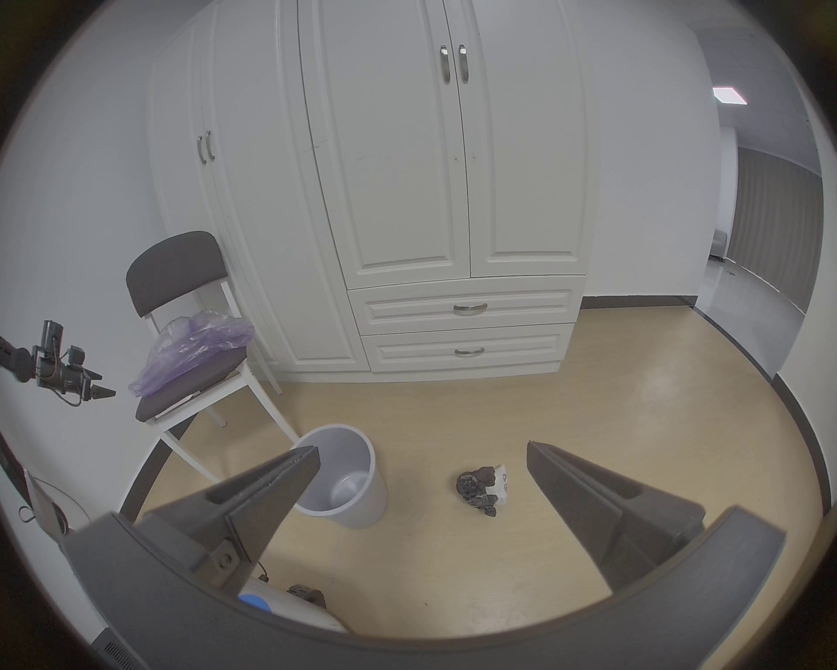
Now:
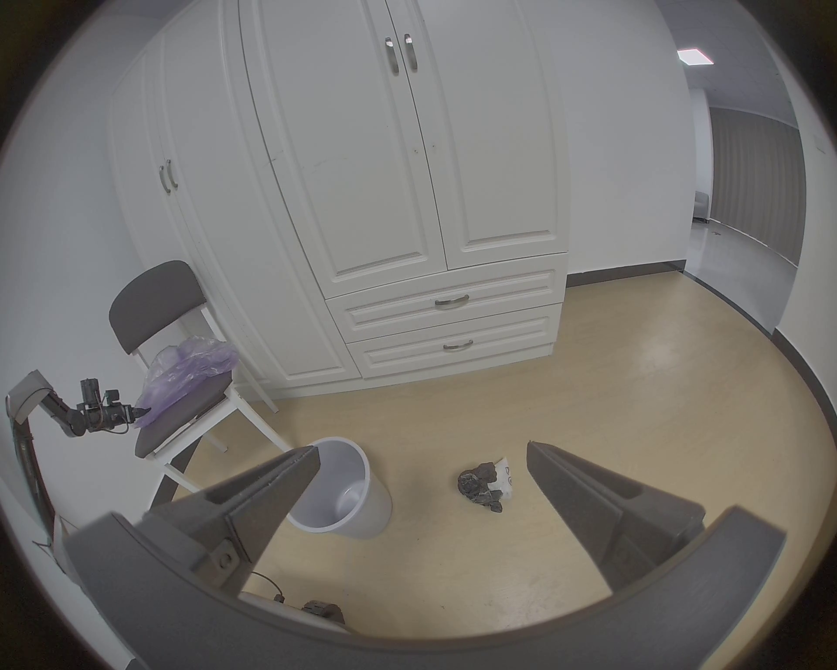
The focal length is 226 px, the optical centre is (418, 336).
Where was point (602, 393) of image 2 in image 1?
[602, 415]
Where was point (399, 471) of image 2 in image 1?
[398, 466]
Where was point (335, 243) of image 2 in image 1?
[366, 236]
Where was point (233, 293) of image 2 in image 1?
[256, 272]
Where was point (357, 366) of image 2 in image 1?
[368, 359]
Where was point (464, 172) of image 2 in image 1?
[499, 185]
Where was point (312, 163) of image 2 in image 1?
[354, 156]
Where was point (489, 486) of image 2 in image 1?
[487, 489]
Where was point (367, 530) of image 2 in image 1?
[362, 519]
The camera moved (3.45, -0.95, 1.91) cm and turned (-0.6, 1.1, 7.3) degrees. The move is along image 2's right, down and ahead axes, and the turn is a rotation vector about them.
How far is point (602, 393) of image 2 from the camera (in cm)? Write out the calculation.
Match in image 1: (602, 415)
Lens distortion: too large to triangulate
Estimated depth ≈ 66.5 cm
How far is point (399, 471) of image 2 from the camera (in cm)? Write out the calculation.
Match in image 1: (398, 466)
Lens distortion: too large to triangulate
Estimated depth ≈ 63.4 cm
